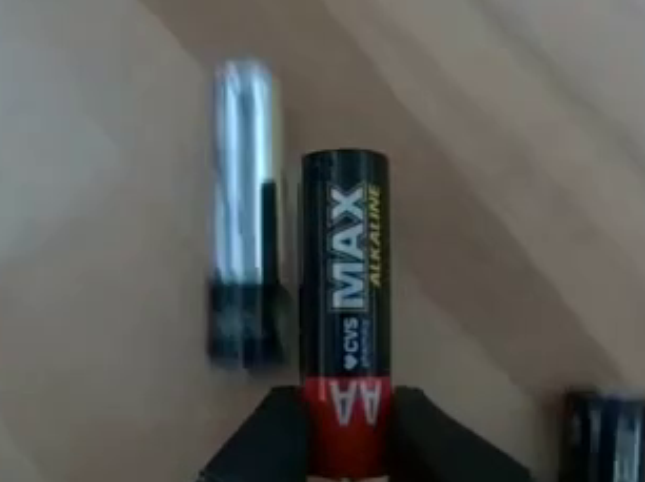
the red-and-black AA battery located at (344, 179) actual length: 1.9 in
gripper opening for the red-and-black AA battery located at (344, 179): 0.5 in
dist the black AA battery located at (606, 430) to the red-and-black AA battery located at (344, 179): 2.3 in
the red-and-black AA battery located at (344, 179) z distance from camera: 4.0 in
